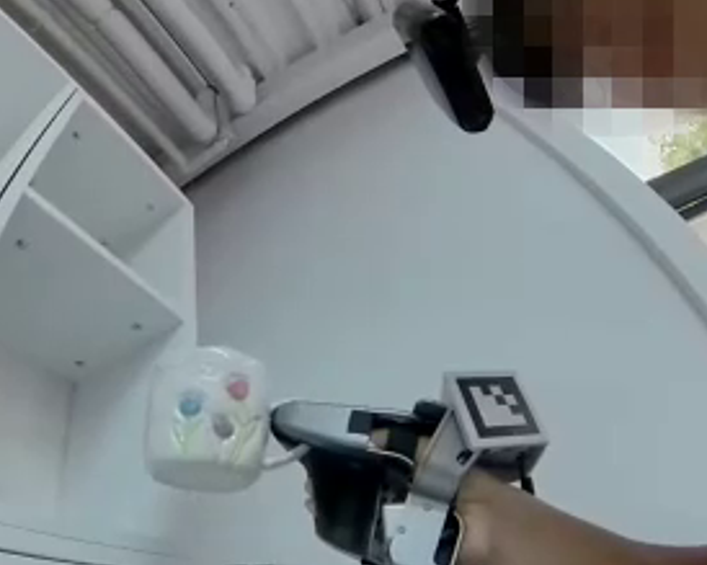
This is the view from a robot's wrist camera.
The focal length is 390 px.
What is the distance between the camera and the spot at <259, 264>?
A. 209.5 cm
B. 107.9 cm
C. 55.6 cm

B

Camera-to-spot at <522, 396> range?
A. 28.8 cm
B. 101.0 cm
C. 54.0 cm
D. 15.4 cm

A

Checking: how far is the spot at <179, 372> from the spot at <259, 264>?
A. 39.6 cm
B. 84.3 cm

B

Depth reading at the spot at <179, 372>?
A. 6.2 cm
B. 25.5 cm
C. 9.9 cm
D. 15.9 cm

B

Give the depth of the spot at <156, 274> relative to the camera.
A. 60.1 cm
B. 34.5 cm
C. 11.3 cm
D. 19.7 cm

A

